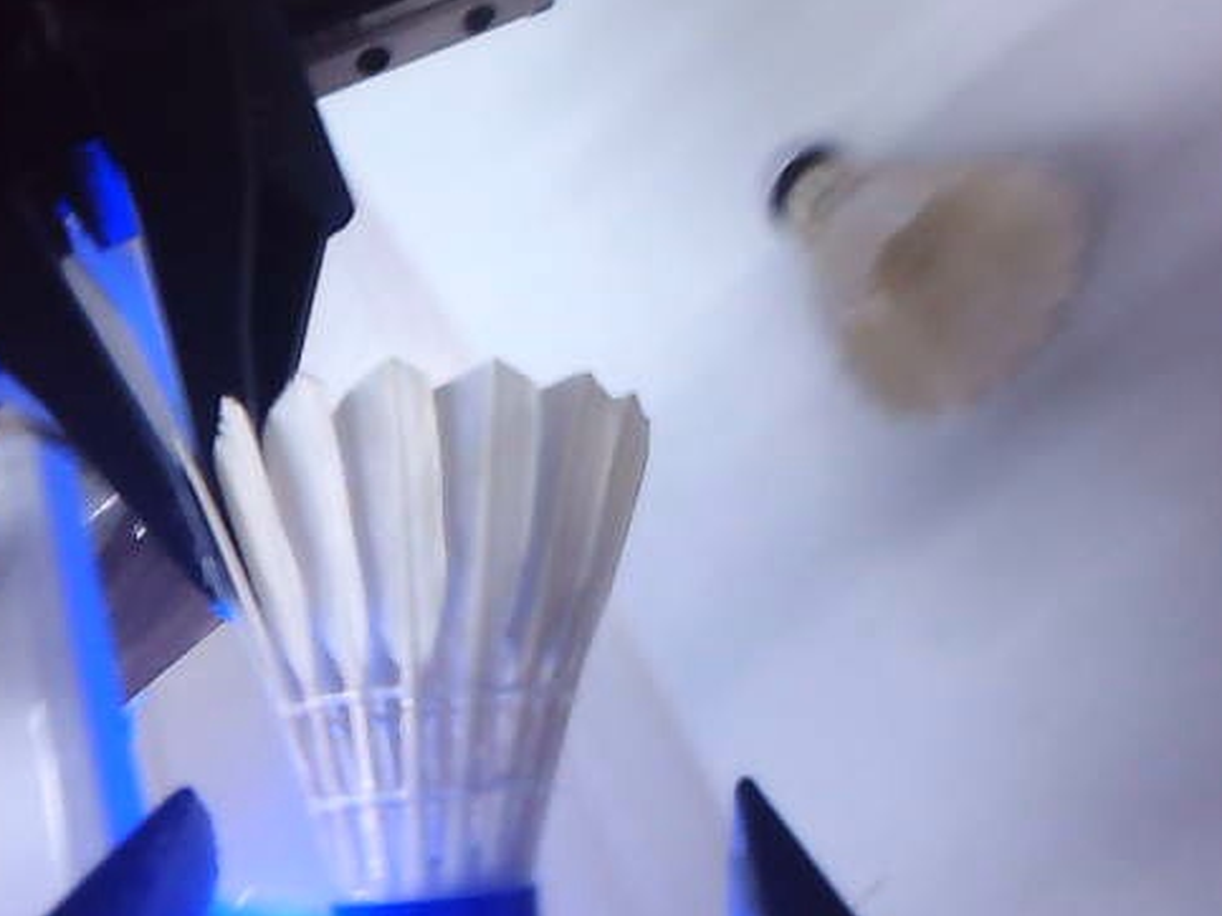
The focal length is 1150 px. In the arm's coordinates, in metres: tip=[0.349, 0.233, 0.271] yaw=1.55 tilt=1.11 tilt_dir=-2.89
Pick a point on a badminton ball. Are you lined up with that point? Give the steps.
Badminton ball: pixel (944, 264)
Spot straight below the gripper: (983, 908)
Gap right in the picture ≈ 0.016 m, after correcting for the viewing angle (in raw pixels, the point is left of the landing spot)
Gap up in the picture ≈ 0.139 m
Picture right, in the arm's axes = (cos(yaw), sin(yaw)) = (cos(1.55), sin(1.55)) = (0.021, 1.000)
Picture up, in the arm's axes = (-sin(yaw), cos(yaw)) = (-1.000, 0.021)
Move = gap right * picture right + gap up * picture up = 0.016 * (0.021, 1.000) + 0.139 * (-1.000, 0.021) = (-0.139, 0.019) m
Target = tip + move = (0.349, 0.233) + (-0.139, 0.019) = (0.210, 0.252) m
Length of the move = sqrt((-0.139)^2 + 0.019^2) = 0.140 m
Lined up (within 0.02 m)? 0.140 >= 0.02, so no
